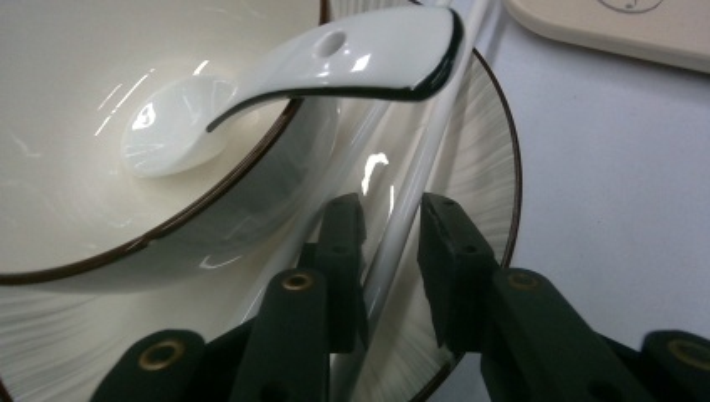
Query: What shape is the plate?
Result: The plate is round.
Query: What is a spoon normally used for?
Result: It is used for scooping up food or liquid to eat.
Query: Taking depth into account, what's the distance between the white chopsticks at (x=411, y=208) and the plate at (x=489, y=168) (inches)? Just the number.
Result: 1.3
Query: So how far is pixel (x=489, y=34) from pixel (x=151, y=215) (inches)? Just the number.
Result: 6.3
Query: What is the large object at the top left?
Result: It is a white bowl with a brown rim.
